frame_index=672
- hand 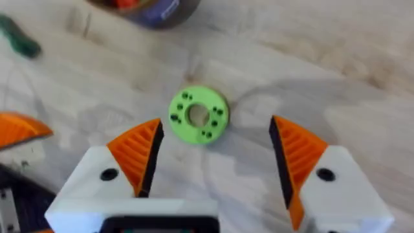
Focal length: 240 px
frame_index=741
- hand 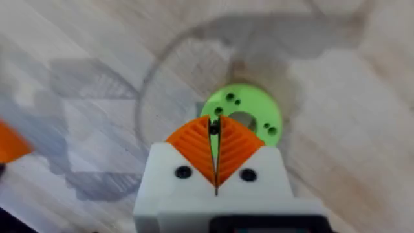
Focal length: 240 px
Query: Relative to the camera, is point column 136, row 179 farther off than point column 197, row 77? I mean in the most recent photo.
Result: yep
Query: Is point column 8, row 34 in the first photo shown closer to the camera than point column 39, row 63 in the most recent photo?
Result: nope
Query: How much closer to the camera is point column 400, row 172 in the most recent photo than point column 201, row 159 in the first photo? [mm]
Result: 90 millimeters
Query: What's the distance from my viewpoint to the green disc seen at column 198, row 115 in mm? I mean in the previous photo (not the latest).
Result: 359 millimeters
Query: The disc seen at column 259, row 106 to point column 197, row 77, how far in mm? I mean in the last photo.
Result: 74 millimeters
